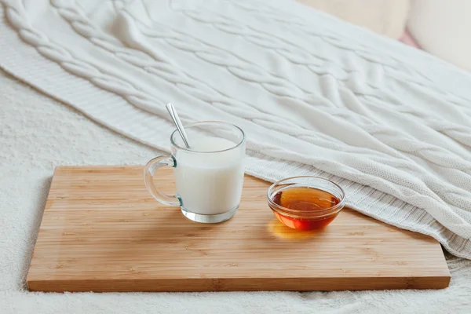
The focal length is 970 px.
**Question:** Does a 2 cm opening suffice to grasp the mug handle at pixel (150, 180) across its width? Yes or no?
**Answer:** No

**Question:** What's the z-distance of the mug handle at pixel (150, 180) from the camera, in centimeters?
**Answer:** 106.5 cm

**Question:** Along its longest axis, how long is the bowl rim, in centimeters?
**Answer:** 8.3 cm

**Question:** The glass bowl — how long is it, in centimeters?
**Answer:** 8.4 cm

